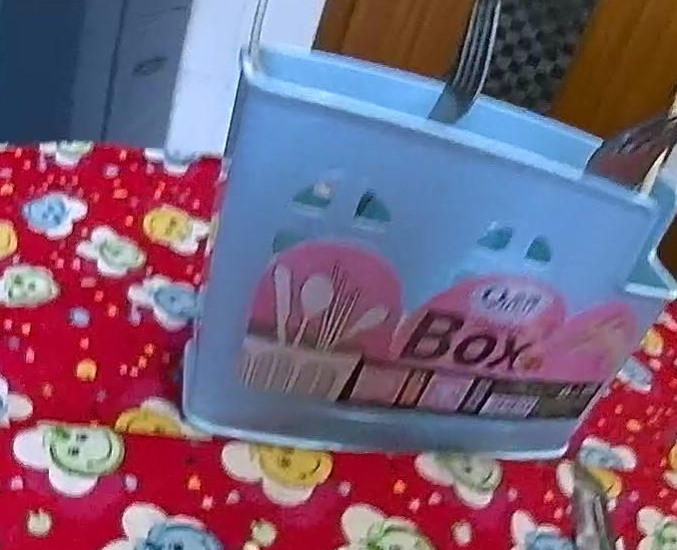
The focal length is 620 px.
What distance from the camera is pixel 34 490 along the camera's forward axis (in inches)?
6.91

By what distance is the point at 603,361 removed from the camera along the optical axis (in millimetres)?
251

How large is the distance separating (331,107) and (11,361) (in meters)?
0.174

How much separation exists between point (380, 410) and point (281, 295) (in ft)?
0.222

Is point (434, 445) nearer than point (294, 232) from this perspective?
No

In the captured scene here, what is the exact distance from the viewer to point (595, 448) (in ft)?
0.990

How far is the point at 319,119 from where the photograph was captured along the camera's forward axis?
174 millimetres

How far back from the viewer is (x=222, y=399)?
23.3 centimetres

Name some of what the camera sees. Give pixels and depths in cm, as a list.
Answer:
- light-blue utensil box (417, 307): 21.0 cm

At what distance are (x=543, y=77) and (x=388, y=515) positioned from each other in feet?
4.382

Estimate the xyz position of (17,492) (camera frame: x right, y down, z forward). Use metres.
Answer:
(-0.106, 0.066, 0.173)

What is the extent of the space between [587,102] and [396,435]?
1318 mm

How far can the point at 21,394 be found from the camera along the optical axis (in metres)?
0.226

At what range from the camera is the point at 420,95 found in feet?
0.777

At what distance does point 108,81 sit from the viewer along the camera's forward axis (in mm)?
1033

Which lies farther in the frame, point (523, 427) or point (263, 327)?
point (523, 427)

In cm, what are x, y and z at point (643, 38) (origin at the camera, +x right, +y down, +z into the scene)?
(68.6, -58.9, 123.8)
